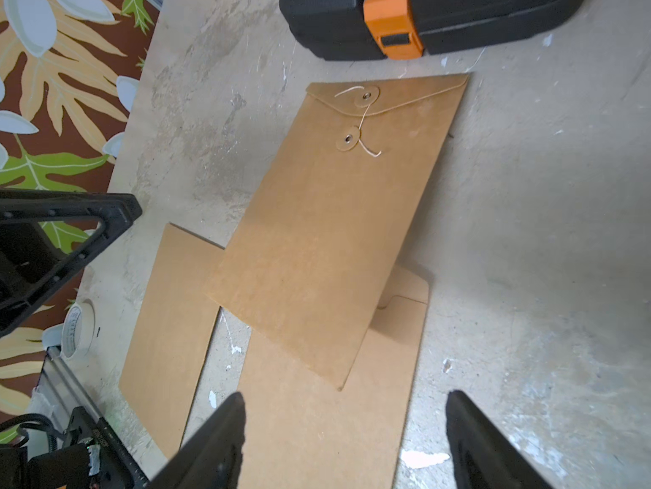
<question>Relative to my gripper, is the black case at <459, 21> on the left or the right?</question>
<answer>Right.</answer>
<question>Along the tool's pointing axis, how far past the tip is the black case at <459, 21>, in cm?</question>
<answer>18.2 centimeters.</answer>
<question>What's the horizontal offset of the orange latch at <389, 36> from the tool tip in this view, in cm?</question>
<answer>Right: 3.4 centimeters.</answer>
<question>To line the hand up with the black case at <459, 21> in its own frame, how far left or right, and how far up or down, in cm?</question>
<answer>Right: 7.9 centimeters / up: 13.0 centimeters.</answer>
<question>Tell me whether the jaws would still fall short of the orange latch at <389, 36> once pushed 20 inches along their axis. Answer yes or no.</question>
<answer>No.</answer>
